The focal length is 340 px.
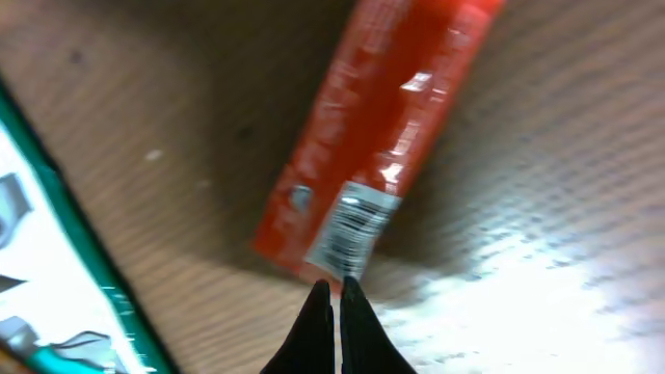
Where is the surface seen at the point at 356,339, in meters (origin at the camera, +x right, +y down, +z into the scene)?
(0.005, 0.029, 0.063)

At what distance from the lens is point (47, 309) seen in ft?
0.38

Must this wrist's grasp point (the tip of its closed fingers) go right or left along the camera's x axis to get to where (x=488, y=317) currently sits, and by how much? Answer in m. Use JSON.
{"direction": "right", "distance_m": 0.047}

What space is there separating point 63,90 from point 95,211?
3.9cm

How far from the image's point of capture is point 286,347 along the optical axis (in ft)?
0.20

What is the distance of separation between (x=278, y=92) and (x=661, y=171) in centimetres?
9.5

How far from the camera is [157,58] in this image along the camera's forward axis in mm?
95

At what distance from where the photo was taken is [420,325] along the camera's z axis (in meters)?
0.10

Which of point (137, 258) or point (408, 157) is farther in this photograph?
point (137, 258)

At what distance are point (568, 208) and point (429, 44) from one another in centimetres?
5.5

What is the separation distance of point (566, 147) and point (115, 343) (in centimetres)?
15.3

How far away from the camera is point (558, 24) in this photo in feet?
0.25

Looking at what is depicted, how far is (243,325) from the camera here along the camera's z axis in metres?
0.12

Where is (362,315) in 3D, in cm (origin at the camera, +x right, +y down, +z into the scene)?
(0.7, 2.7, 7.1)

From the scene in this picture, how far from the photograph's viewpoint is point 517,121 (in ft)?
0.27

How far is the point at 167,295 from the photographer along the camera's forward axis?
11.8cm

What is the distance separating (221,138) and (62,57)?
5.5cm

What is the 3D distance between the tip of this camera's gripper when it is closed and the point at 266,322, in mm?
31

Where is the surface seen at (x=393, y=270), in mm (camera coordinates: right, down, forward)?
(19, 25, 100)

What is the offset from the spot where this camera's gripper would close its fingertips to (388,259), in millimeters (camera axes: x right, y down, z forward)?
(17, -13, 4)

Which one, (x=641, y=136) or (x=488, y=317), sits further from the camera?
(x=488, y=317)

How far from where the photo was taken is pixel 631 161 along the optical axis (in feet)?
0.26

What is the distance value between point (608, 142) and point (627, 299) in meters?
0.04

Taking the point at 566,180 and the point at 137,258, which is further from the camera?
the point at 137,258

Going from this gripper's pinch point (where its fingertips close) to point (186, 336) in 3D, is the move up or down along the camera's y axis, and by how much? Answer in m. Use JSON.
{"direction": "down", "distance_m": 0.020}
